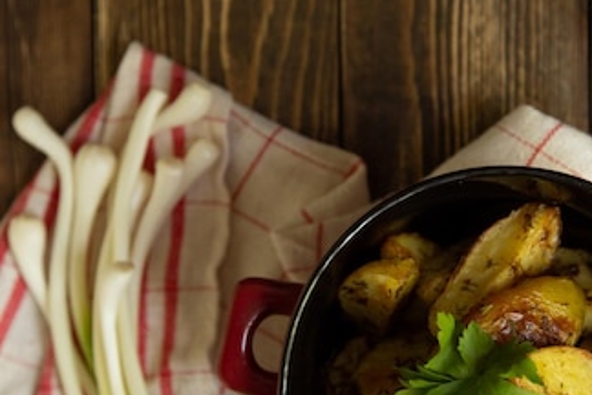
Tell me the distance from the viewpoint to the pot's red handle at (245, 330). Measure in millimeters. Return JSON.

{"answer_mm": 772}

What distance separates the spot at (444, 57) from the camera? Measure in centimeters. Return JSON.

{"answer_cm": 88.7}

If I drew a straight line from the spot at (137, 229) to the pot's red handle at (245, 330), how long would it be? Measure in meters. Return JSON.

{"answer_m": 0.123}

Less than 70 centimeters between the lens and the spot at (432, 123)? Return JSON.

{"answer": false}

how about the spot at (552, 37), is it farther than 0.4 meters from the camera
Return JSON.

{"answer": true}

